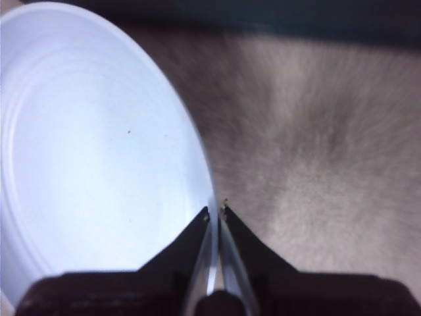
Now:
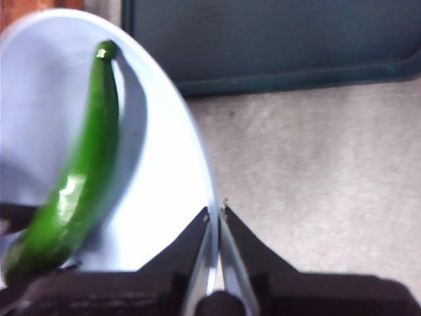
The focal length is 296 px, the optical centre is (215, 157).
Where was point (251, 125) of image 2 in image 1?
[200, 82]
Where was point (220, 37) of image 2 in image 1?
out of view
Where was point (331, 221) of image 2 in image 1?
[286, 223]
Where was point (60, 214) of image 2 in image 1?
out of view
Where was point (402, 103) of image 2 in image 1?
[407, 86]
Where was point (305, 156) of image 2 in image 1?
[267, 137]
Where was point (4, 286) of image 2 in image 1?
out of view
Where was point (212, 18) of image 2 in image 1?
out of view
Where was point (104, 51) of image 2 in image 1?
out of view
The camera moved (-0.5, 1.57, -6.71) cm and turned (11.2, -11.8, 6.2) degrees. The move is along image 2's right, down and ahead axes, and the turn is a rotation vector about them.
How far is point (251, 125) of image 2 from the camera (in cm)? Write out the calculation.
Same point in image 1: (200, 82)
Lens distortion: small
Corrected for the turn = (200, 82) rotated by (-11.2, 11.8, -6.2) degrees = (256, 140)
Shift in y = 140 − 125 = 15 px
Pixels from centre = 140 − 157 = -17 px
Depth = (focal length × move down − pixels from centre × move ahead) / shift = (296 × 1.57 − (-17) × (-6.71)) / 15 = (464.72 − 114.07) / 15 = 350.65 / 15 = 23.4 cm
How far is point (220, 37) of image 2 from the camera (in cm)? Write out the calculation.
Same point in image 1: out of view, so can't triangulate
Depth ≈ 24.9 cm
